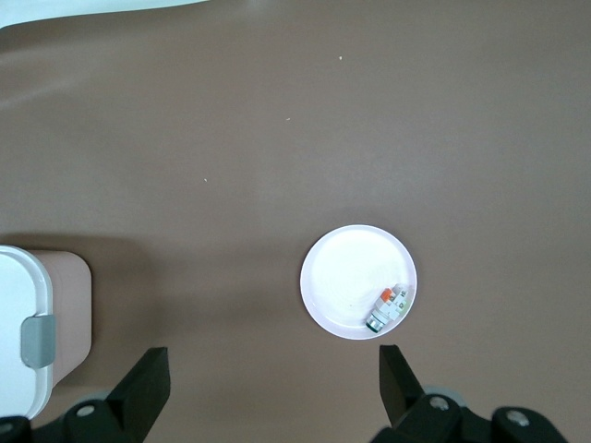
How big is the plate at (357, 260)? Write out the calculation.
Actual size ≈ 18.5 cm
Edge pixels: (300, 282), (416, 282)
Size in the image = 416 - 300 = 116 px
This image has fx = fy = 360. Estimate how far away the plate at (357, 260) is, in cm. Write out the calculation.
Distance from the camera = focal length × actual size / size in the image = 360 × 18.5 / 116 = 57.4 cm
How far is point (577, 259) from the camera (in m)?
0.572
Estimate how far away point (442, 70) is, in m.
0.570
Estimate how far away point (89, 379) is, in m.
0.609
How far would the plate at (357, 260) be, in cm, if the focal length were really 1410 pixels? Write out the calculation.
Distance from the camera = focal length × actual size / size in the image = 1410 × 18.5 / 116 = 224.9 cm
